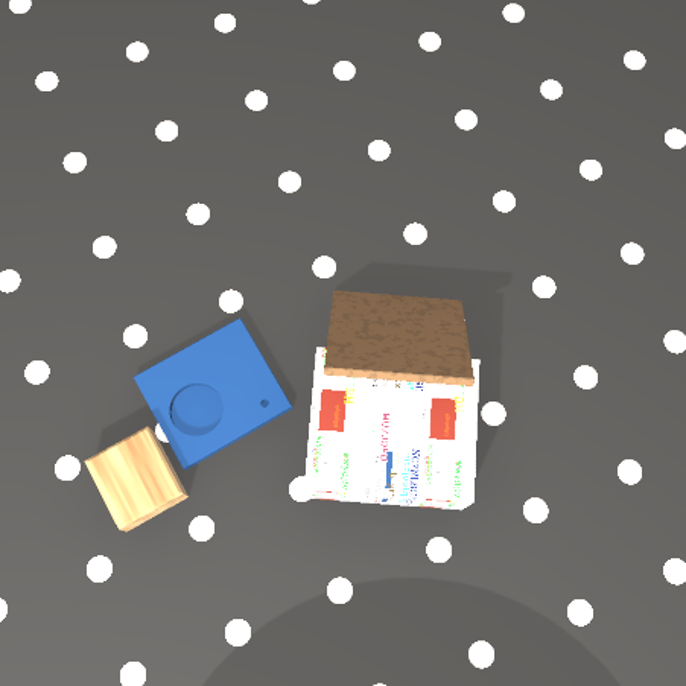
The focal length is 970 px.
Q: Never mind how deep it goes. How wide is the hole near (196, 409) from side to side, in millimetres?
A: 29
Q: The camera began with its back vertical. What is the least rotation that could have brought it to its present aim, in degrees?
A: 76
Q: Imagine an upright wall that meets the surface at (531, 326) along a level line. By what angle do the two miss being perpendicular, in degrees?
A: 0
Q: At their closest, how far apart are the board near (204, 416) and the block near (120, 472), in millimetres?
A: 5
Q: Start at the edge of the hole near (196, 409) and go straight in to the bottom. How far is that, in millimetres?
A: 6
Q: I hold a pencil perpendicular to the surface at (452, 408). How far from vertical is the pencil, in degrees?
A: 0
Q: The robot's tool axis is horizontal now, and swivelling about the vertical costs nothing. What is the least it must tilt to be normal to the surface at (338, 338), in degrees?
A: 41
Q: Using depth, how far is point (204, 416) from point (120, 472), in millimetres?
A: 55
